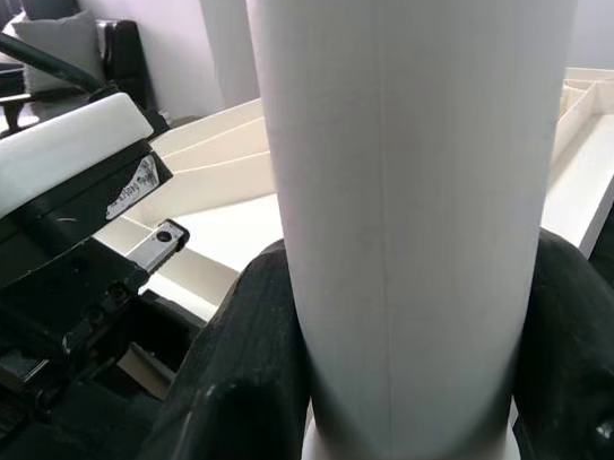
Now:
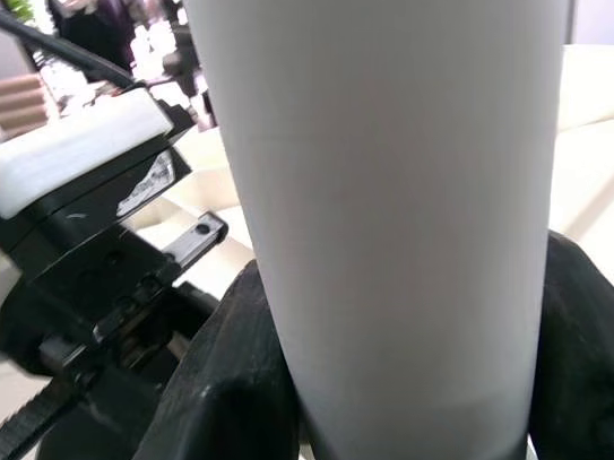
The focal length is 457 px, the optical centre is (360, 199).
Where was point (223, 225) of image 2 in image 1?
[184, 232]
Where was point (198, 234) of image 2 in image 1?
[160, 241]
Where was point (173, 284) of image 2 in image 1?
[138, 292]
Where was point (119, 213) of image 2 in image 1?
[108, 216]
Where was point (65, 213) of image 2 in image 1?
[55, 216]
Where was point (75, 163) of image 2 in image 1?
[69, 161]
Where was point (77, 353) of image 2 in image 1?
[39, 368]
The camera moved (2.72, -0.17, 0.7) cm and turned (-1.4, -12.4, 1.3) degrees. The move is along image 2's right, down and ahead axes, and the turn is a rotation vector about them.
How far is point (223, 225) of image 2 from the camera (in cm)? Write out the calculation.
In image 1: (184, 232)
Lens distortion: small
Without the rotation = (184, 232) rotated by (1.4, 12.4, -1.3) degrees = (291, 222)
Shift in x = 291 − 223 = 68 px
Pixels from centre = 291 − 360 = -69 px
Depth = (focal length × move right − pixels from centre × move ahead) ÷ shift = (457 × 2.72 − (-69) × 0.7) ÷ 68 = (1243.04 − (-48.3)) ÷ 68 = 1291.34 ÷ 68 = 19.0 cm
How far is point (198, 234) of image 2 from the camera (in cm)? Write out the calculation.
In image 1: (160, 241)
Lens distortion: small
Without the rotation = (160, 241) rotated by (1.4, 12.4, -1.3) degrees = (270, 230)
Shift in x = 270 − 198 = 72 px
Pixels from centre = 270 − 360 = -90 px
Depth = (focal length × move right − pixels from centre × move ahead) ÷ shift = (457 × 2.72 − (-90) × 0.7) ÷ 72 = (1243.04 − (-63)) ÷ 72 = 1306.04 ÷ 72 = 18.1 cm
